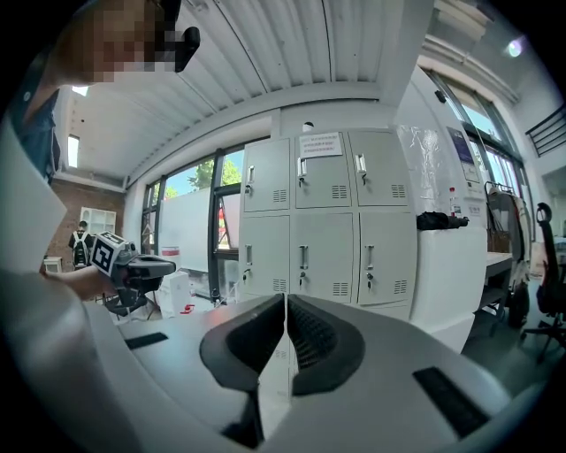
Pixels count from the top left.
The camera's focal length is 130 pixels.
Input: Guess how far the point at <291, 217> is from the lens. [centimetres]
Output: 66.9
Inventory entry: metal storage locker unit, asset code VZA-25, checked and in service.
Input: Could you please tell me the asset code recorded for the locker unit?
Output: The asset code recorded for the locker unit is VZA-25.
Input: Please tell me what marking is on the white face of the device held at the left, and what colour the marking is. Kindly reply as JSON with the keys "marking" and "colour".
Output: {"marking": "blocky square-patterned marker", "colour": "black"}
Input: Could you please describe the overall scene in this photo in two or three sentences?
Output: This is a wide, fisheye view of a bright indoor workspace with a bank of pale metal lockers straight ahead and a gripper in the foreground. Tall dark-framed windows stand to the left of the lockers, and a person whose face is pixelated leans in at the upper left. An office chair and a rack of hanging clothes can be seen on the right.
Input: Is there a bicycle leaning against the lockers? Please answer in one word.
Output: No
